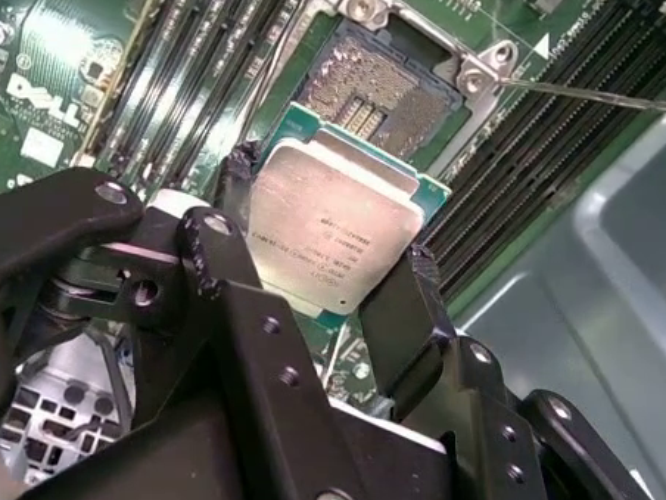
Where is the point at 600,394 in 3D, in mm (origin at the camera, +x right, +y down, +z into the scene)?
(84, 45, 189)

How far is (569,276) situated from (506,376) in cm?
4.4

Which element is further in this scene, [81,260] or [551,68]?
[551,68]

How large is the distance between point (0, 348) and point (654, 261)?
0.647 ft

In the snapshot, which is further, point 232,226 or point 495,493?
point 232,226

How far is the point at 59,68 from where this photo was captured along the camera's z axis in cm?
19.4

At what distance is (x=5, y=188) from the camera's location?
21.7 cm

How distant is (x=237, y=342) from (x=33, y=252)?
3.2 cm

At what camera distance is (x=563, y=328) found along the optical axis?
0.705 ft

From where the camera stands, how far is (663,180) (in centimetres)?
21.2

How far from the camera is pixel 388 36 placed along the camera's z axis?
0.194 m

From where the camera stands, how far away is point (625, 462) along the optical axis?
172 millimetres

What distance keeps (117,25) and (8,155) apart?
0.068 metres

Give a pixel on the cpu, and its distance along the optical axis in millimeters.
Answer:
(333, 227), 146 millimeters

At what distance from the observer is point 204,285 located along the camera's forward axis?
9.5cm

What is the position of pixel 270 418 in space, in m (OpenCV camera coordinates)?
(-0.008, 0.020, 0.069)

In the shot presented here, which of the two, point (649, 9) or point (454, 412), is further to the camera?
point (649, 9)

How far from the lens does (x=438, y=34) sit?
0.191 metres
